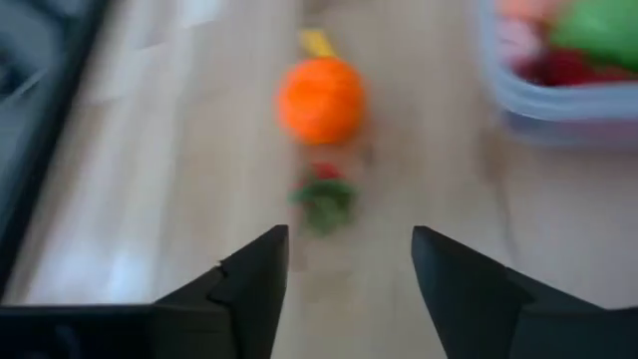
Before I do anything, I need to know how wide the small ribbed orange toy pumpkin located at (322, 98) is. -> roughly 5.3 cm
